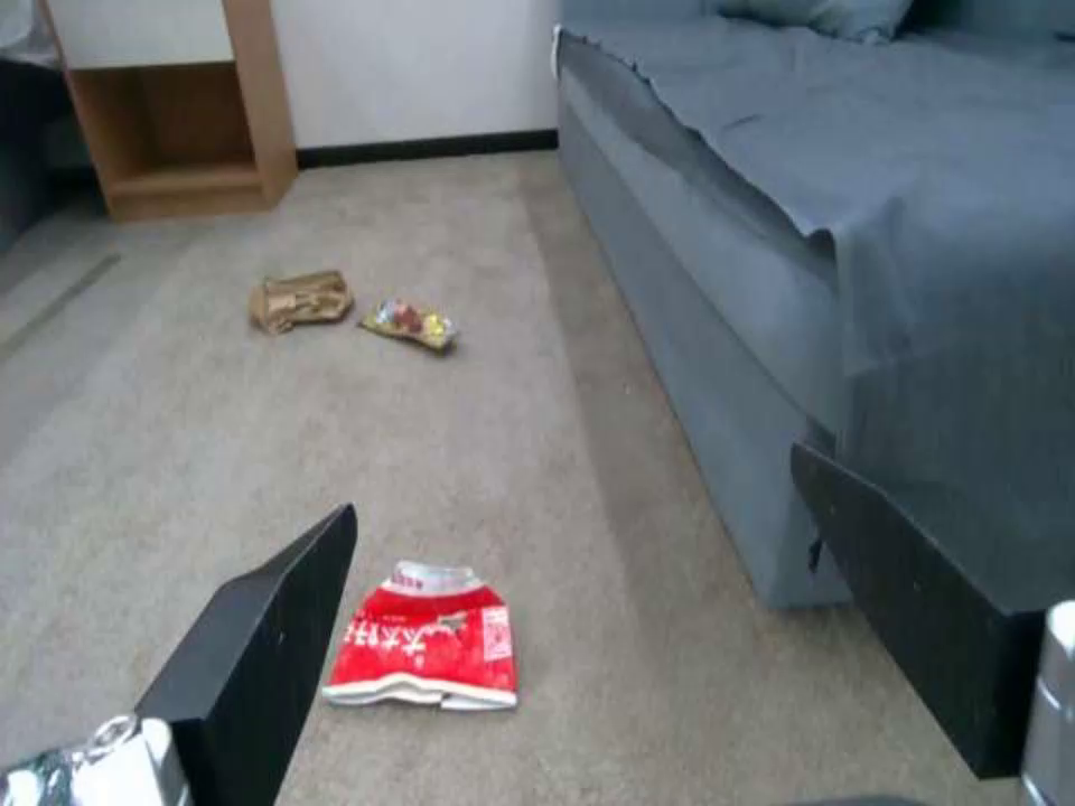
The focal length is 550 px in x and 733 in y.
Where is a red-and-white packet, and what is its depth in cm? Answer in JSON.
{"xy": [427, 642], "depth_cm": 49.8}
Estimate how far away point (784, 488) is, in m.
0.46
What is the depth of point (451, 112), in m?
1.68
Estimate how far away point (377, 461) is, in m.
0.70
